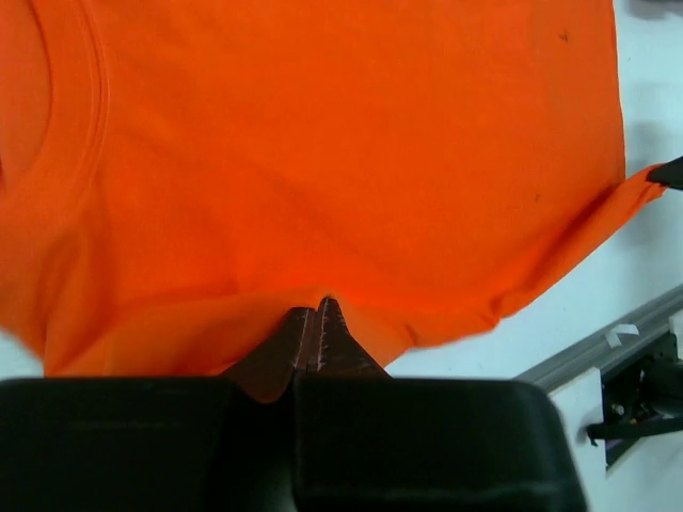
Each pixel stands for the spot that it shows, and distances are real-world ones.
measured distance the spot at pixel x=355, y=126 to the spot at pixel x=40, y=341	21.3 cm
camera distance the spot at pixel x=520, y=21 minus the spot at pixel x=40, y=341	17.5 cm
estimated 3D distance, the spot at pixel x=520, y=21 to the spot at pixel x=19, y=457	44.2 cm
distance camera to the spot at pixel x=361, y=194	28.1 cm
the spot at pixel x=568, y=100 observed depth	41.0 cm
depth to the spot at pixel x=102, y=57	19.9 cm
distance camera to the spot at pixel x=355, y=126	27.7 cm
